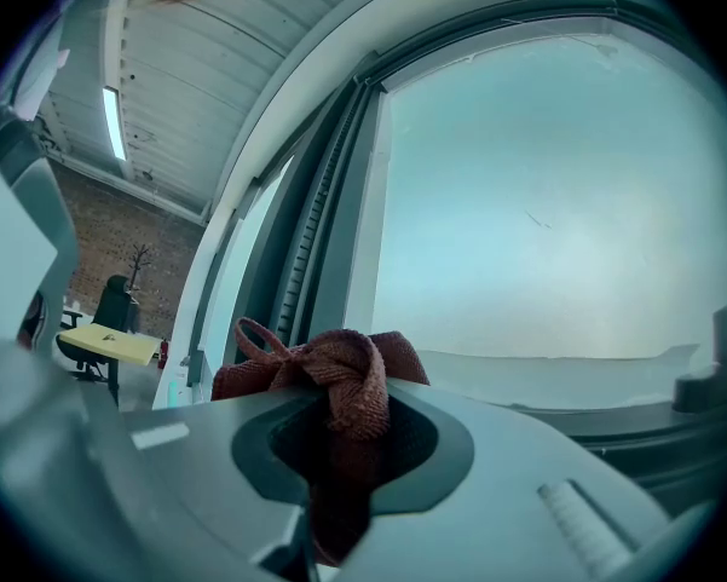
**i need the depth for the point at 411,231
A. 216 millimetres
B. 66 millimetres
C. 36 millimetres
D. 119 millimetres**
A

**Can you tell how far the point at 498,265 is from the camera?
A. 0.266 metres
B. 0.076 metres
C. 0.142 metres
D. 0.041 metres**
C

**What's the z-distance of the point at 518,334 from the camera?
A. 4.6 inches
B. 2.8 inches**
A

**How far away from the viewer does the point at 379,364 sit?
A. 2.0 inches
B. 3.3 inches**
B

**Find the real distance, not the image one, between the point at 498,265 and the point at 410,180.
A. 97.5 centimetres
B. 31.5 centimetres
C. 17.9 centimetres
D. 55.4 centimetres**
C

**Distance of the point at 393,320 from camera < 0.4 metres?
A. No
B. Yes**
B

